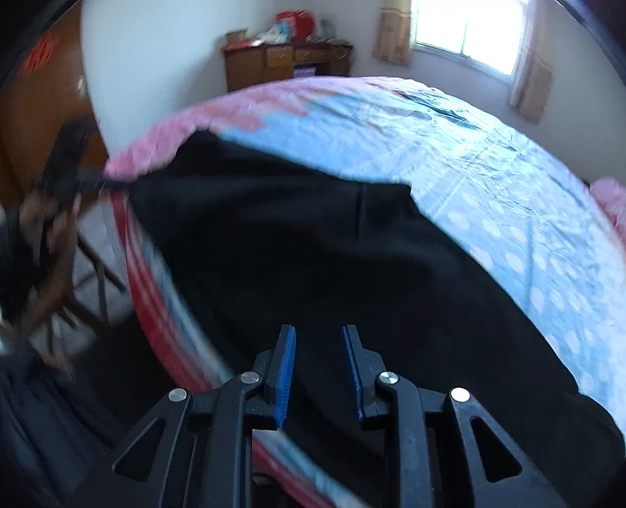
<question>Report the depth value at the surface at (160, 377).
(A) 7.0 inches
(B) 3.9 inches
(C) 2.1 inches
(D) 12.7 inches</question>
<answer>(A)</answer>
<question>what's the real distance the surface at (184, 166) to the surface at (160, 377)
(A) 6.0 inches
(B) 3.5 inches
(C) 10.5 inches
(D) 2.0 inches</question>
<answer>(C)</answer>
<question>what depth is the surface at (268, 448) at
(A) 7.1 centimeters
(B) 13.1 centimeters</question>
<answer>(B)</answer>
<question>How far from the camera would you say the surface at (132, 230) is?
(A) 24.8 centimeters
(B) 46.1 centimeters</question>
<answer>(A)</answer>
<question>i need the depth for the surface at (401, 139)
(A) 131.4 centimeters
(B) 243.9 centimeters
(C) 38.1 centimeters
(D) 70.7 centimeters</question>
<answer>(C)</answer>
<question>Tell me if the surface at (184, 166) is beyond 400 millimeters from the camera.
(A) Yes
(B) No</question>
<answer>(B)</answer>
